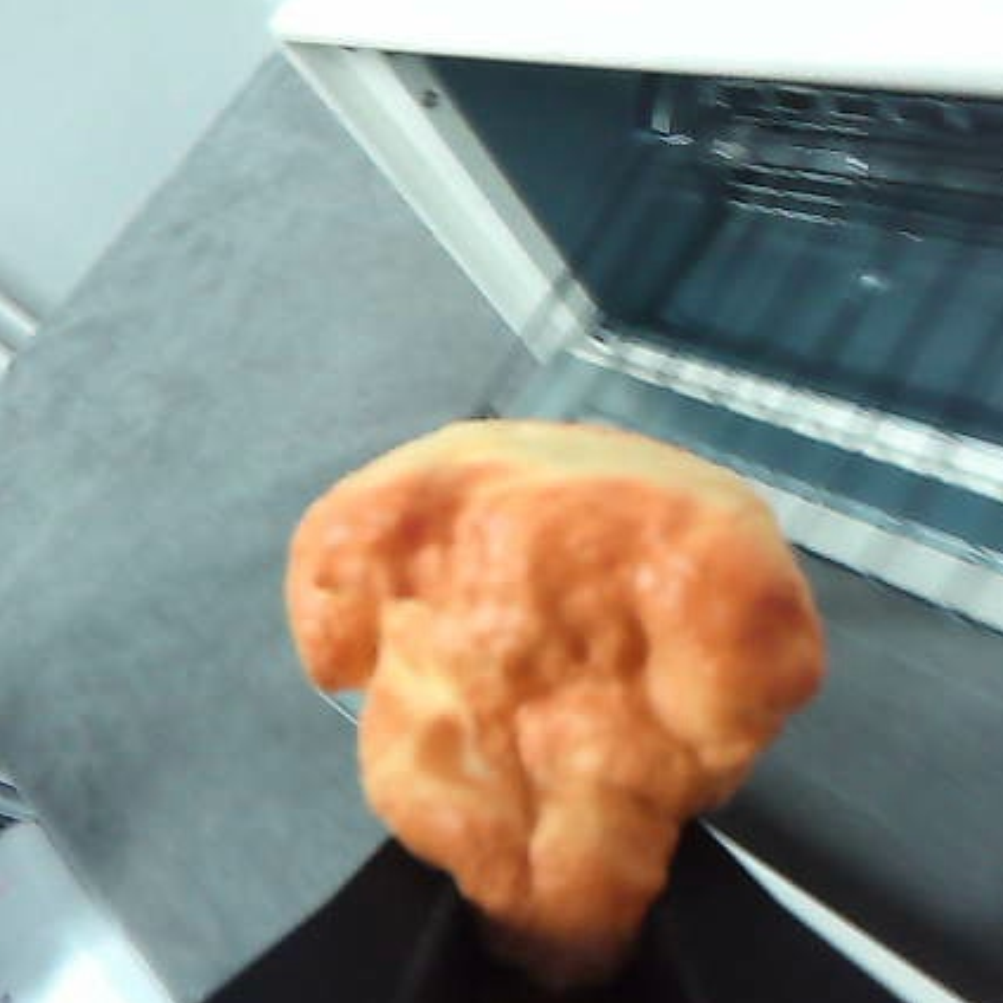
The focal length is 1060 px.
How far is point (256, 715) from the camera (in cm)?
46.7
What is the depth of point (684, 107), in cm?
40.9
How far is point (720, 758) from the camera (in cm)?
8.4
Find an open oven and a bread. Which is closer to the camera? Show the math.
Open oven: at (765, 5), depth ≈ 20.7 cm
Bread: at (564, 654), depth ≈ 8.3 cm
Comparison: 8.3 < 20.7
Closer to the camera: bread
